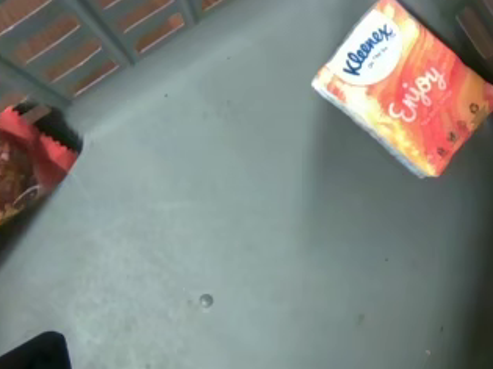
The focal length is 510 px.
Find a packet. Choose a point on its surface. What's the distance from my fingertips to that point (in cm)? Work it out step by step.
Where the fingertips would meet: at (275, 361), depth ≈ 9.5 cm
Packet: at (396, 80), depth ≈ 22.9 cm
Ahead = object depth - fingertip depth = 22.9 - 9.5 = 13.4 cm
Right of the fingertips ≈ 5.3 cm
Down from the fingertips ≈ -8.0 cm
Total distance = √(ahead² + right² + down²) = √(13.4² + 5.3² + (-8.0)²) = 16.5 cm
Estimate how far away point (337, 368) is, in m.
0.253
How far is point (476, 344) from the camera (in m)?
0.256
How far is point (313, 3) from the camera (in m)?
0.256
